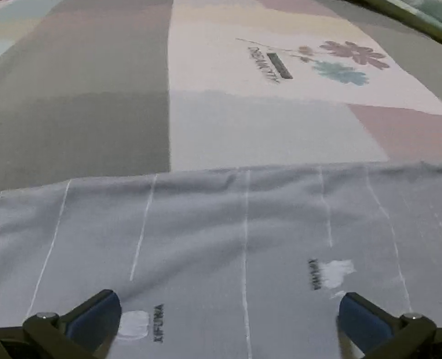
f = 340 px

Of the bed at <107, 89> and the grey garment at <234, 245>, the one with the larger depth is the bed.
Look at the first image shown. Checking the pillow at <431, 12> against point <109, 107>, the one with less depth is point <109, 107>.
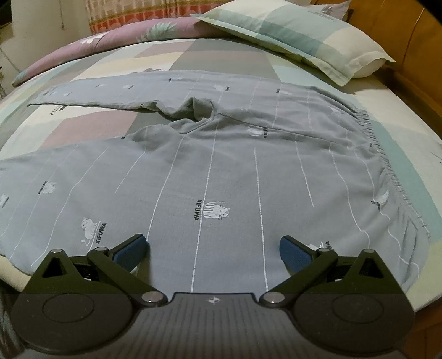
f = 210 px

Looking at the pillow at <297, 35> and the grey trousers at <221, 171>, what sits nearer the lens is the grey trousers.
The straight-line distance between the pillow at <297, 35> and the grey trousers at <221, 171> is 50.8 centimetres.
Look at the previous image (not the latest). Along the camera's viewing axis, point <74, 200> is 18.7 centimetres out.
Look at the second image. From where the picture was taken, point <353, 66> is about 33.7 centimetres away.
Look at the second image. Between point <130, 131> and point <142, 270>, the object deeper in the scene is point <130, 131>.
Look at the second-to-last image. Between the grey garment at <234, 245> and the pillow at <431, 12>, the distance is 82.1 centimetres.
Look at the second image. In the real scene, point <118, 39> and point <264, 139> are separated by 95.6 centimetres, point to point.
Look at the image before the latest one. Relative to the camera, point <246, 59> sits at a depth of 37.7 centimetres.
